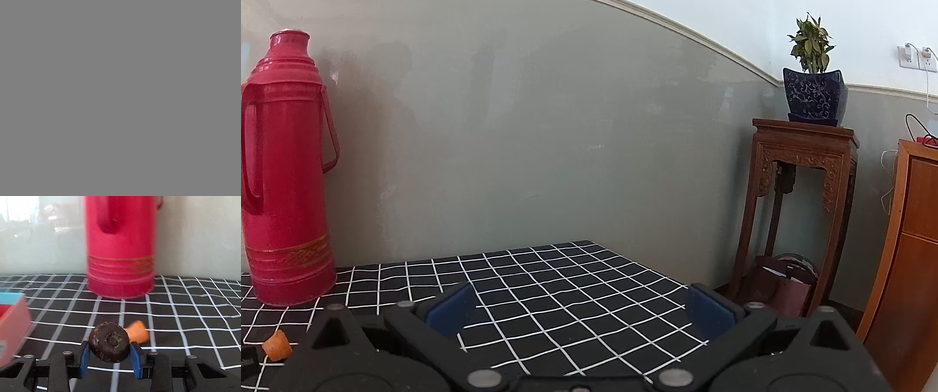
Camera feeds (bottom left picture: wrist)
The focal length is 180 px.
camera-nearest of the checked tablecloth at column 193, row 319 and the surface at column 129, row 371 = surface at column 129, row 371
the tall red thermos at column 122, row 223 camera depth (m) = 0.27
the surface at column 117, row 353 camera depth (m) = 0.12
